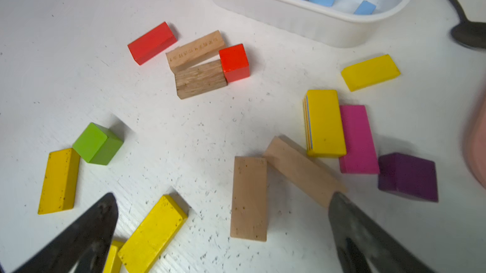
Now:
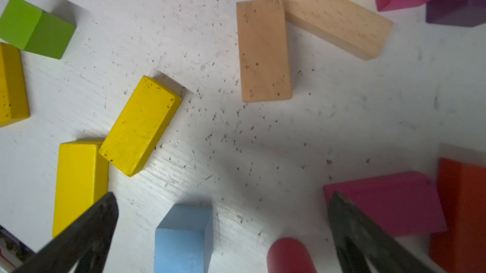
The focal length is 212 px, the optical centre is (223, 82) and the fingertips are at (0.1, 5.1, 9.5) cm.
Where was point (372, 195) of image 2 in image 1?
out of view
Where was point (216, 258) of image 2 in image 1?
out of view
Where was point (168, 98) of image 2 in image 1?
[177, 218]
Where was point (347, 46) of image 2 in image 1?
[315, 199]
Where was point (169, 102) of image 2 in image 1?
[177, 221]
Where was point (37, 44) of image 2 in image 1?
[97, 158]
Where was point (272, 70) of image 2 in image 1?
[254, 215]
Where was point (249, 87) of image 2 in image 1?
[236, 226]
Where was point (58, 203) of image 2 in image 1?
out of view
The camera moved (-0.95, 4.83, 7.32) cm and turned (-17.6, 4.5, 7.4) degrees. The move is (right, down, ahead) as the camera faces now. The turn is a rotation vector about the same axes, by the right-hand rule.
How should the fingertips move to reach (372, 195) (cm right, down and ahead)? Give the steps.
Match in image 1: out of view, so can't triangulate
Depth by eye ≈ 12.8 cm
Right of the camera ≈ 9.1 cm
Down from the camera ≈ 6.4 cm
Offset = (right, down, depth) - fingertips = (9.1, 6.4, 12.8) - (0.1, 5.1, 9.5) = (9.0, 1.3, 3.3) cm
Would the fingertips close on that exact spot? no
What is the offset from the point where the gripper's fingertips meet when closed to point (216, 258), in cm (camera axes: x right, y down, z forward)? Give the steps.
Match in image 1: out of view, so can't triangulate
Depth by eye ≈ 14.7 cm
Right of the camera ≈ -0.5 cm
Down from the camera ≈ 11.4 cm
Offset = (right, down, depth) - fingertips = (-0.5, 11.4, 14.7) - (0.1, 5.1, 9.5) = (-0.6, 6.3, 5.2) cm
Would the fingertips close on that exact spot? no
